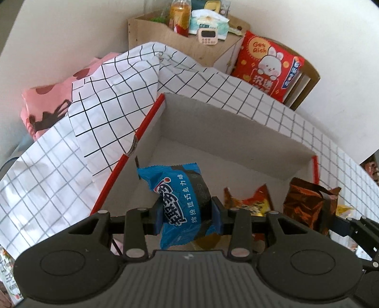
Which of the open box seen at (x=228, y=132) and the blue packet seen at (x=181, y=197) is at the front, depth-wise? the blue packet
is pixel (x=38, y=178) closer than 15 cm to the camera no
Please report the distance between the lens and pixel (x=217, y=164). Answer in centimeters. 32.7 cm
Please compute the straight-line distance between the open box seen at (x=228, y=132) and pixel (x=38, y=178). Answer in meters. 0.341 m
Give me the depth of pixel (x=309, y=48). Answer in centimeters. 68.9 cm
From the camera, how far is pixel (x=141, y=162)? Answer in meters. 0.260 m
